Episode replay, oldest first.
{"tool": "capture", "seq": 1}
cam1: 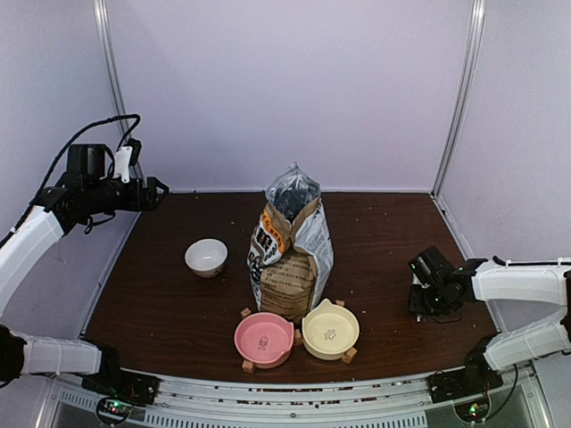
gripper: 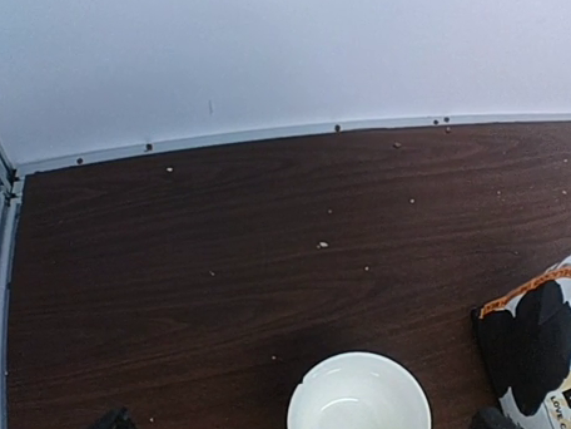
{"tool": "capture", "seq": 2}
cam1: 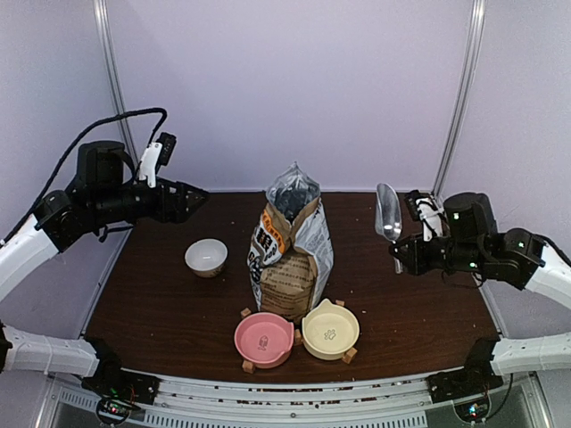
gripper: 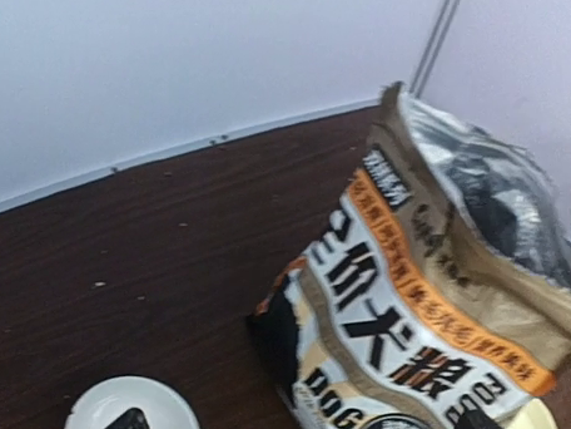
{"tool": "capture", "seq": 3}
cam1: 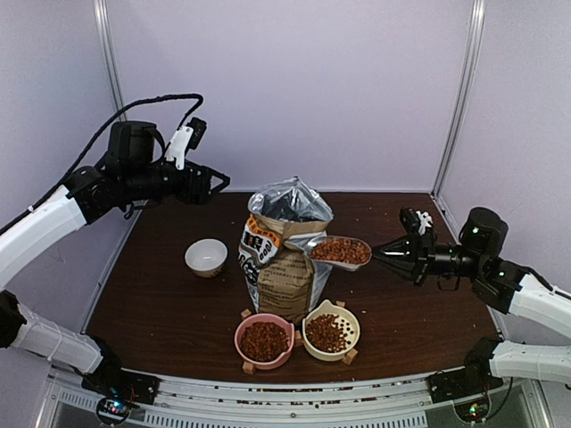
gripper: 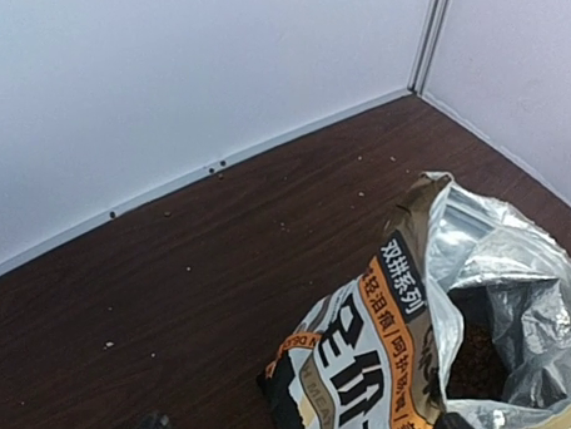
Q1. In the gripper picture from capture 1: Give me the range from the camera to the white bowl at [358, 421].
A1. about 0.341 m

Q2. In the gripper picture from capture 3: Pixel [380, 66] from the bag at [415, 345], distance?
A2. about 0.720 m

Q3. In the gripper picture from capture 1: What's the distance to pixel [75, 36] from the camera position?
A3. about 0.408 m

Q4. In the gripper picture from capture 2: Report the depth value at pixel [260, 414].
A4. about 0.399 m

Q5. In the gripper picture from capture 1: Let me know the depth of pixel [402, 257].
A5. about 0.468 m

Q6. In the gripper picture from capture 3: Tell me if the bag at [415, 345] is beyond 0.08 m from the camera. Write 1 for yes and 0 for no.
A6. 1

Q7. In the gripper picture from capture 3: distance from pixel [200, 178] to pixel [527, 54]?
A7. about 0.634 m

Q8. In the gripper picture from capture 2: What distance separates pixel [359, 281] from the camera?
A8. about 0.266 m

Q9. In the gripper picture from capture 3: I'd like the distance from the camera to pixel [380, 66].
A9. about 0.800 m

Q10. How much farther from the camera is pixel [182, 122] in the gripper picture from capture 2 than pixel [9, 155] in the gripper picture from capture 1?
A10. 0.144 m

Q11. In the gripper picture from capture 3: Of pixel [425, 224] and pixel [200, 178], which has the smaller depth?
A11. pixel [425, 224]

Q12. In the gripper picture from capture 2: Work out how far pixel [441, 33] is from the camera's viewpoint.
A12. about 0.832 m

